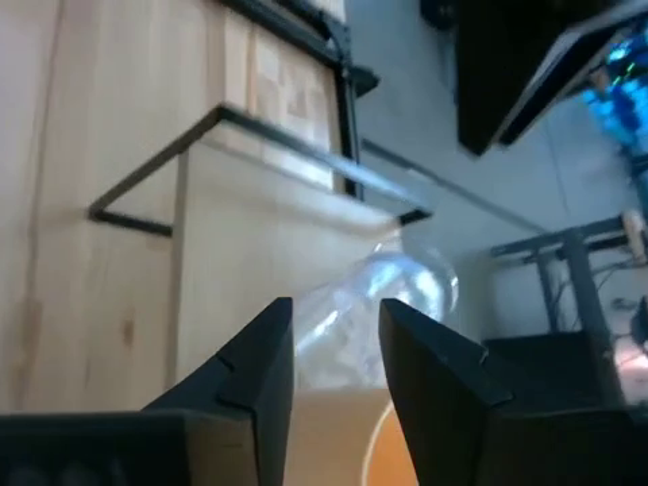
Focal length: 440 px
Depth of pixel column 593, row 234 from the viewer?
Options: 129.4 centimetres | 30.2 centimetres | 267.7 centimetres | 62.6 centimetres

267.7 centimetres

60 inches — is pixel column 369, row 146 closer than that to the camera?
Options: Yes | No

No

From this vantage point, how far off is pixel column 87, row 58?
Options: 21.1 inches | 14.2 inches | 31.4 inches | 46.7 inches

14.2 inches

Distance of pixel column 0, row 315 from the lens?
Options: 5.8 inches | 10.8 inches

10.8 inches

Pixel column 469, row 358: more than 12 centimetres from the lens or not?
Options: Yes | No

No

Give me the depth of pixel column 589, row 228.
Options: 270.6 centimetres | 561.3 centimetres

270.6 centimetres

